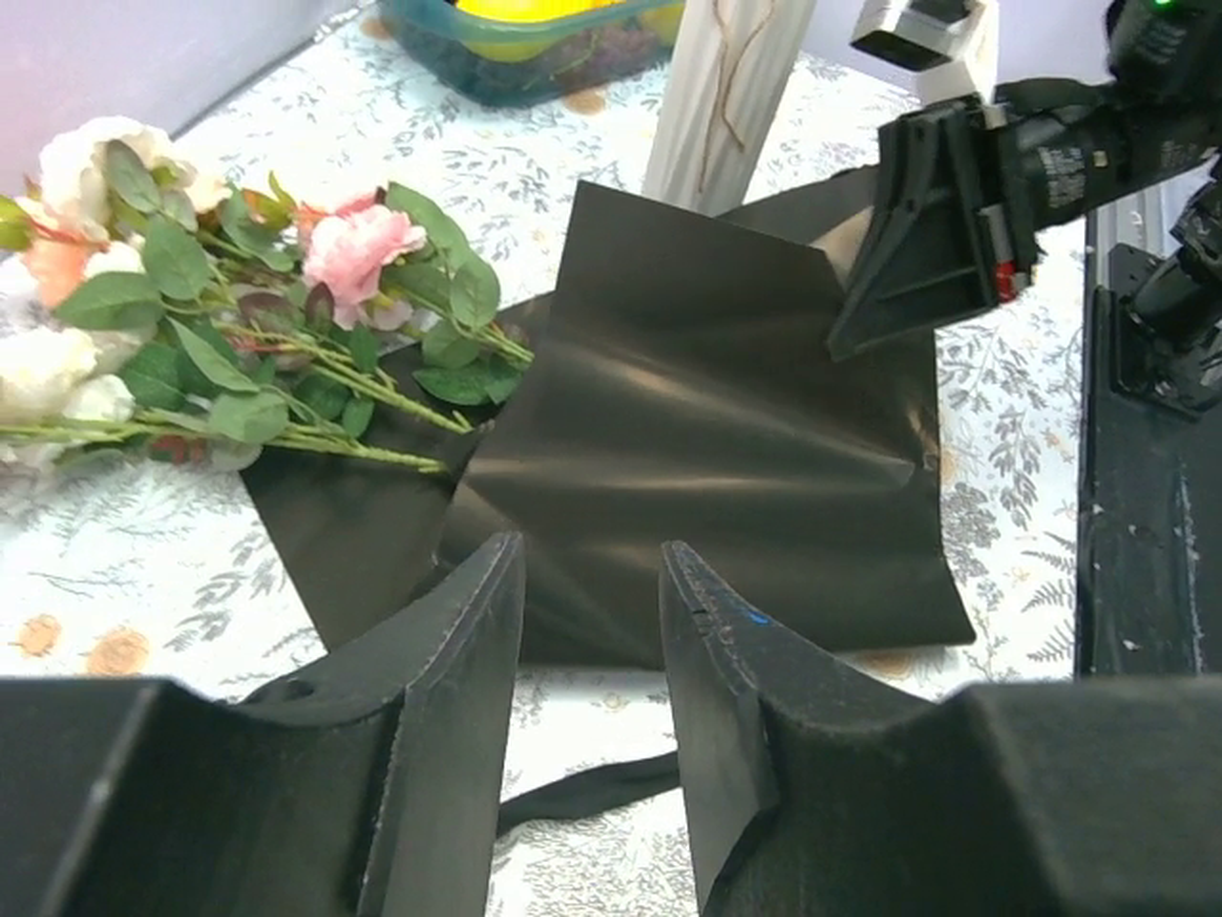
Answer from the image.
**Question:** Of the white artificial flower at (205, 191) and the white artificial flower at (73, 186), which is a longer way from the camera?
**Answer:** the white artificial flower at (205, 191)

